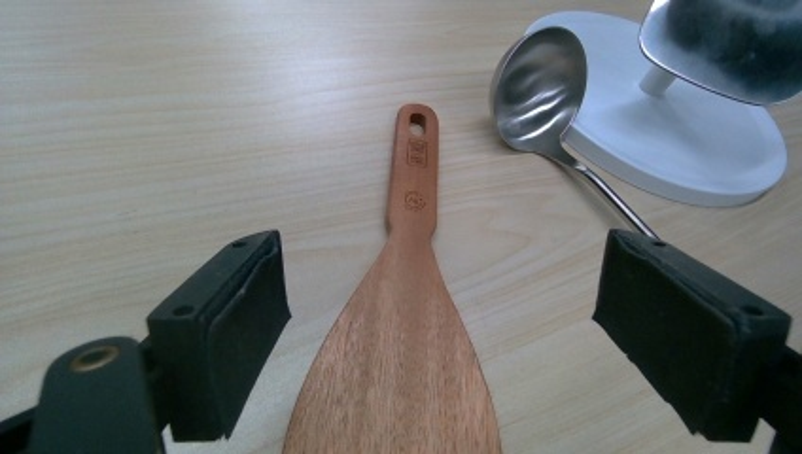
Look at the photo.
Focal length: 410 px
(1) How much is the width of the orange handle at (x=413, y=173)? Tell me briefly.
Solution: Around 2.4 centimetres, I'd say.
